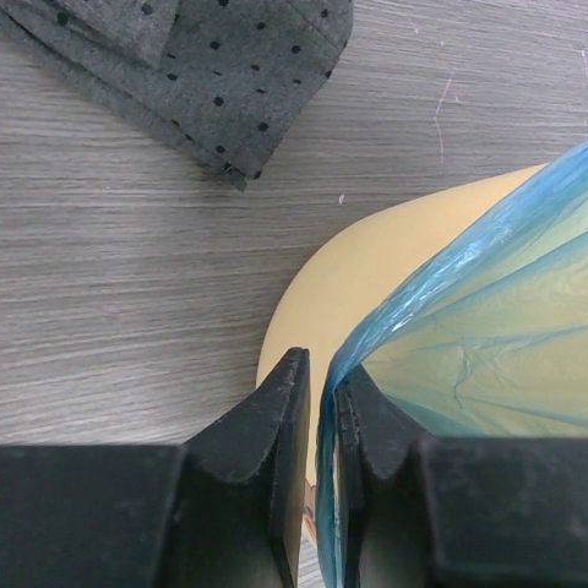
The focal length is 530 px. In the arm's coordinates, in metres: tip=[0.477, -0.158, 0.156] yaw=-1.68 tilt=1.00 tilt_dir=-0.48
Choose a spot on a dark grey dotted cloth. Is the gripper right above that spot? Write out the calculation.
Dark grey dotted cloth: at (207, 67)
Spot straight below the gripper: (193, 340)
Offset right in the picture ~ -0.005 m (as if seen from straight overhead; perspective puts the point's pixel right of the landing spot)
Offset up in the picture ~ 0.121 m
Picture right, in the arm's axes = (cos(yaw), sin(yaw)) = (cos(-1.68), sin(-1.68)) = (-0.109, -0.994)
Picture up, in the arm's axes = (-sin(yaw), cos(yaw)) = (0.994, -0.109)
Move = offset right * picture right + offset up * picture up = -0.005 * (-0.109, -0.994) + 0.121 * (0.994, -0.109) = (0.121, -0.008) m
Goal = tip + move = (0.477, -0.158) + (0.121, -0.008) = (0.598, -0.166) m
Distance to move = sqrt(0.121**2 + (-0.008)**2) = 0.121 m
Lined up (within 0.02 m)? 0.121 >= 0.02, so no
